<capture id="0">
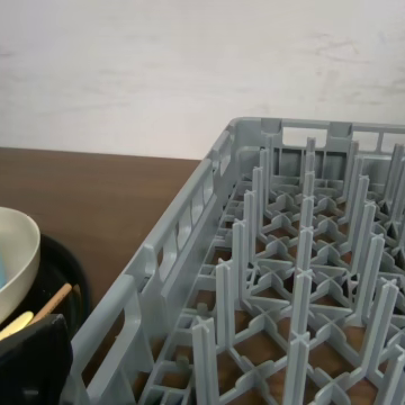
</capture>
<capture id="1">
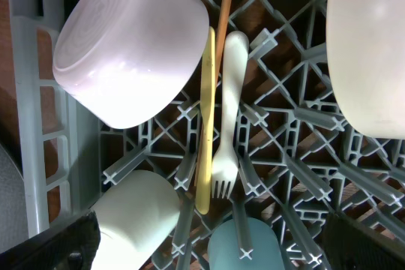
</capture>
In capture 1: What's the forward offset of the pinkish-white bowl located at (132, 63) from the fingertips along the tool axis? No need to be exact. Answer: 69 mm.
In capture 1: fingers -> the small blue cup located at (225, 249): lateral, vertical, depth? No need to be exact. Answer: 12 mm to the right / 120 mm down / 89 mm forward.
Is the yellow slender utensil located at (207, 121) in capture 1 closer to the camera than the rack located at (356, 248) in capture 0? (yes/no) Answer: Yes.
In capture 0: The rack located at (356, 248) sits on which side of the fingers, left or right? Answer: Right.
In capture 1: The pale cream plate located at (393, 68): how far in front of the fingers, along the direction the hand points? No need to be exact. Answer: 58 mm.
